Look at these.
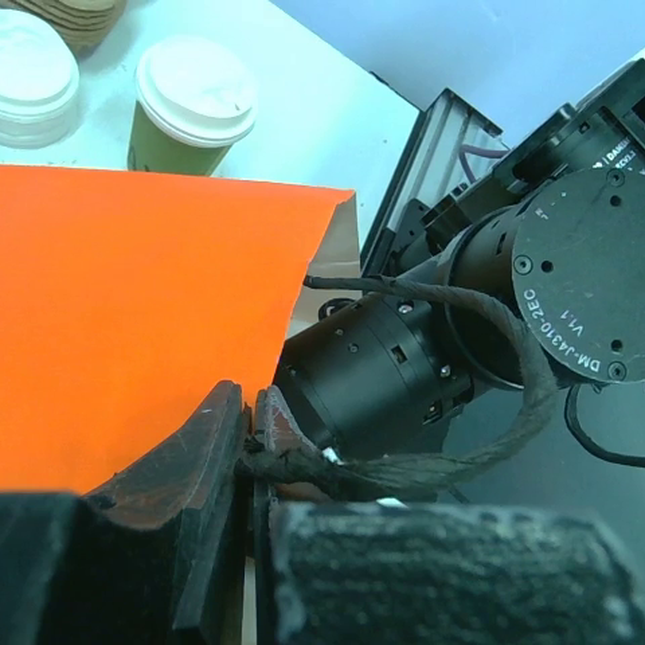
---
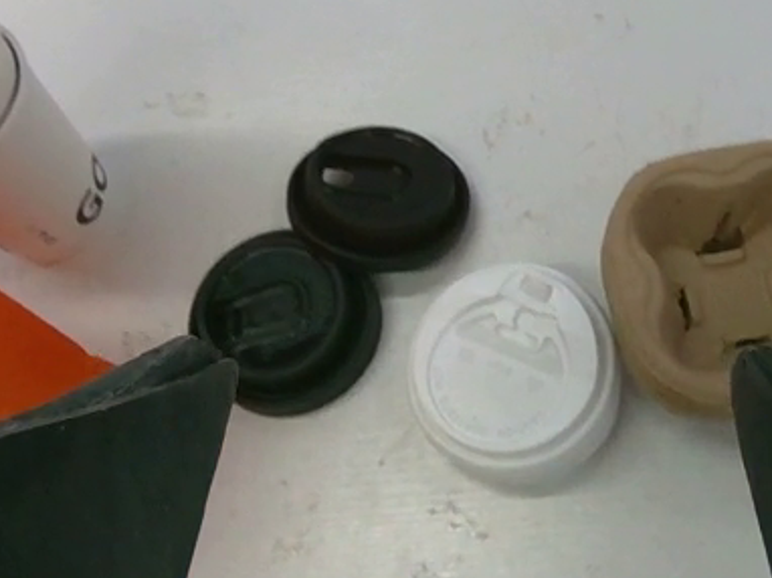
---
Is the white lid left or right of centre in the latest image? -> right
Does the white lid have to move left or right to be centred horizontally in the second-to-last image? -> right
